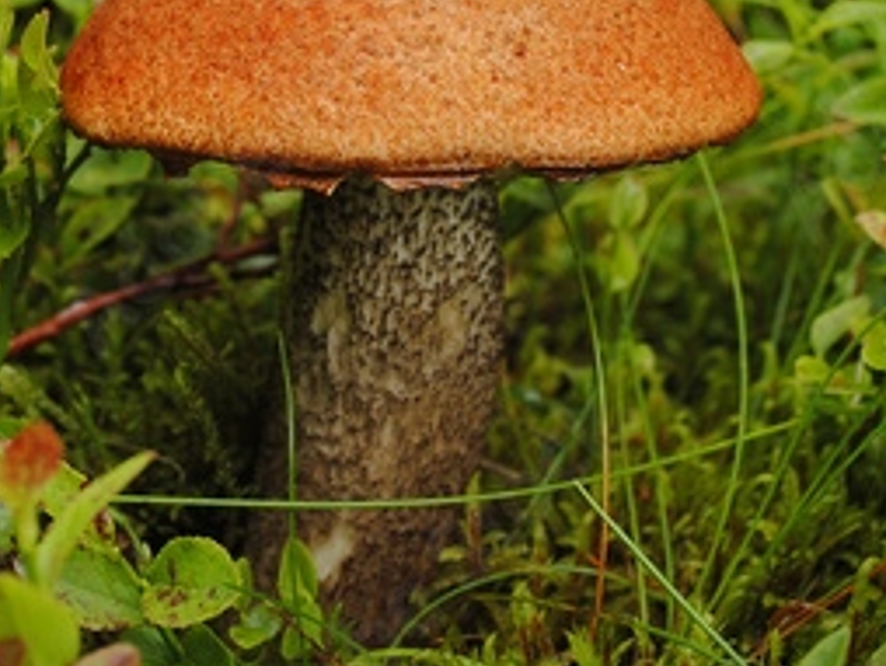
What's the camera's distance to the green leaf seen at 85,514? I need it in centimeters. 14.3 cm.
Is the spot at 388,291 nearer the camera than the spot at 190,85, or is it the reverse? The spot at 190,85.
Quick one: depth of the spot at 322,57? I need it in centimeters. 18.2 cm.
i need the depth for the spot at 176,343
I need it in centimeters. 27.4 cm.
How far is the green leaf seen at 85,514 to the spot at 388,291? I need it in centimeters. 9.6 cm.
